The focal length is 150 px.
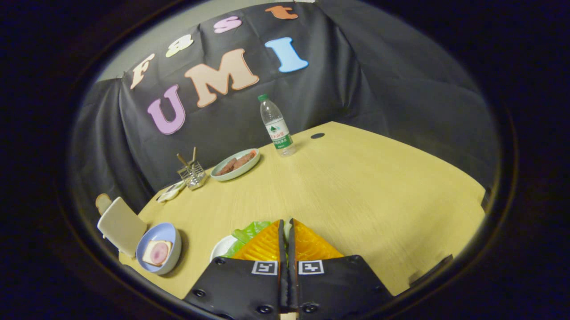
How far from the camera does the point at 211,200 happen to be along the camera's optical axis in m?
0.379

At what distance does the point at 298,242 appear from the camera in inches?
3.87

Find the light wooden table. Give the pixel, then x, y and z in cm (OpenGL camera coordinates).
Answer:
[365,195], at (12.7, -5.8, -21.6)

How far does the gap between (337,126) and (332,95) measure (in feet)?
0.837

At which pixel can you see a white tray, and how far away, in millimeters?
[219,248], 183 millimeters

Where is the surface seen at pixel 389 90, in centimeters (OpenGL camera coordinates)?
(56.7, 48.5, -56.6)

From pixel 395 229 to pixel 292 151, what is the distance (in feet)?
1.328

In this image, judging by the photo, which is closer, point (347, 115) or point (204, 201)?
point (204, 201)

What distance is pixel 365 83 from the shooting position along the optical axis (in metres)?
0.659

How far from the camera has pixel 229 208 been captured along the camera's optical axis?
31.7cm

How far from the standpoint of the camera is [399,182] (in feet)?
0.671

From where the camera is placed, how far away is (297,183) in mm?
326

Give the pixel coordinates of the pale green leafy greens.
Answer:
(249, 232)

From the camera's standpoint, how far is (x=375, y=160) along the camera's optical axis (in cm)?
29.6

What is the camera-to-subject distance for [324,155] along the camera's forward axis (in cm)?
40.6

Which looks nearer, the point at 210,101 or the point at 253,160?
the point at 253,160

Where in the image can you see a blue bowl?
(171, 238)

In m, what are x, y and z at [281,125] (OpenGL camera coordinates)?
(-0.024, 0.147, -0.444)

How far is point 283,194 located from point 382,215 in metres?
0.200

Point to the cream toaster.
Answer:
(121,226)

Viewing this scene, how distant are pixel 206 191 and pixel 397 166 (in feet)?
1.846

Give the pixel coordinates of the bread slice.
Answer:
[156,252]

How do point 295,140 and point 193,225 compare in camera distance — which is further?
point 295,140
